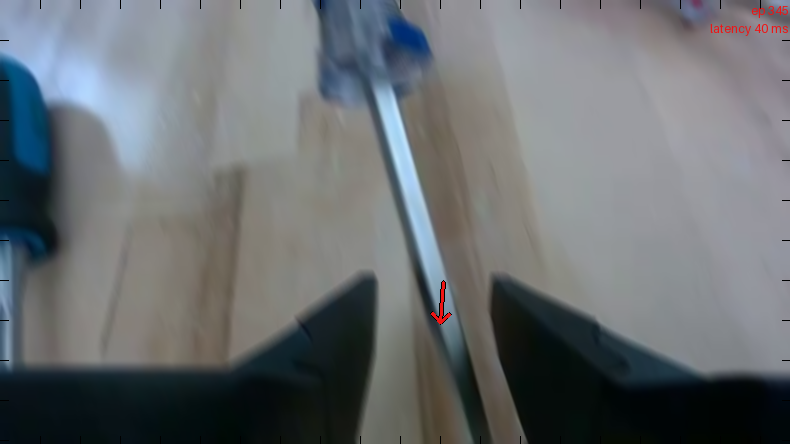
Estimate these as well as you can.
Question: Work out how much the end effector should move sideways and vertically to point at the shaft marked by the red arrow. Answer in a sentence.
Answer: Relative to where the gripper currently aims, the shaft marked by the red arrow lies 0.1 inches right and 0.6 inches down.

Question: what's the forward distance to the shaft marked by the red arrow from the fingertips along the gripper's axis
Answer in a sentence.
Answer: The shaft marked by the red arrow lies ahead of the gripper tips, along the gripper axis, by 0.4 inches.

